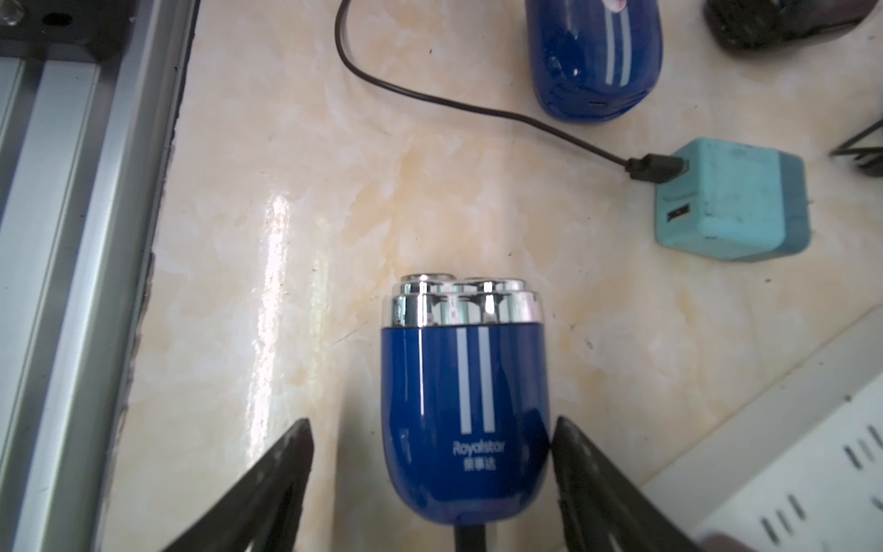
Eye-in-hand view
Prompt: If the camera were centred on the blue shaver at (464,393) and should pan to centre the black plug at (654,169), which pan direction would be an error, right or left?
Response: Left

Prompt: If I poke the left side of the blue shaver at (464,393), as seen in the image, does it move closer to the black plug at (654,169)?
Response: Yes

Prompt: Ranked by vertical place in the image, with rank 1 nearest the top edge, which of the black plug at (654,169) or the white power strip at (780,481) has the higher-numbered rank?
Response: The white power strip

Prompt: If a horizontal line sweeps down the photo from its top edge, which would it touch first, the white power strip at (780,481) or the blue shaver at (464,393)?
Response: The blue shaver

Prompt: Relative to the blue shaver at (464,393), does the black plug at (654,169) belong to the background or the foreground of the shot?
Response: The background

